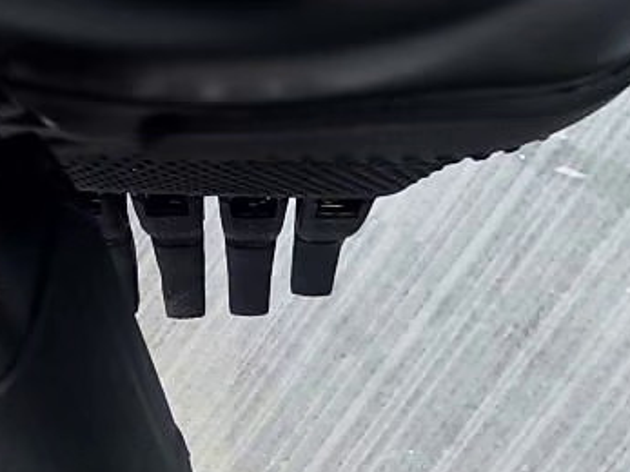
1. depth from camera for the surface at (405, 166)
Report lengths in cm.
Roughly 9.1cm.
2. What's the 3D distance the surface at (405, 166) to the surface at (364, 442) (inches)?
Roughly 20.4in.
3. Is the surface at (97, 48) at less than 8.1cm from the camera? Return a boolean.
True
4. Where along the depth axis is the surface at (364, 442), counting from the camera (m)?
Roughly 0.557m.
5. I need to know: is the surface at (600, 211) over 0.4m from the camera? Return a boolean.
True
